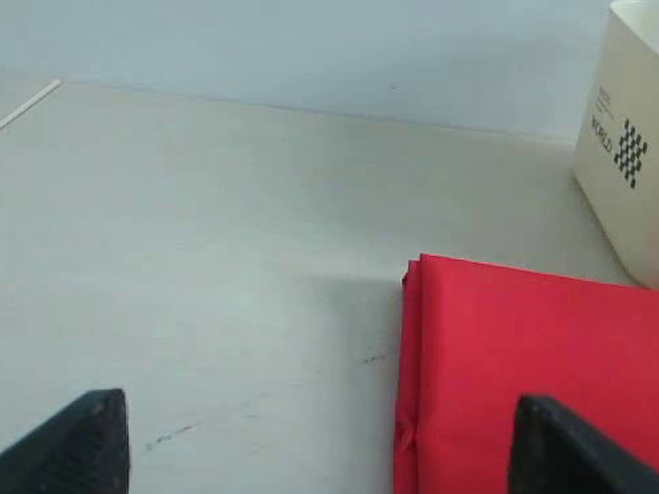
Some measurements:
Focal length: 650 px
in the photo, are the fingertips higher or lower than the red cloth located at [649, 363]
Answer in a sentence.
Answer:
The fingertips are lower in the photo.
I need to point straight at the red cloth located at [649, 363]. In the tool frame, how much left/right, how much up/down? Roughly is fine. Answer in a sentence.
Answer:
Go 0.18 meters to the right and 0.10 meters down.
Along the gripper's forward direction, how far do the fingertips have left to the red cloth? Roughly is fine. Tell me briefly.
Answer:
About 0.22 meters.
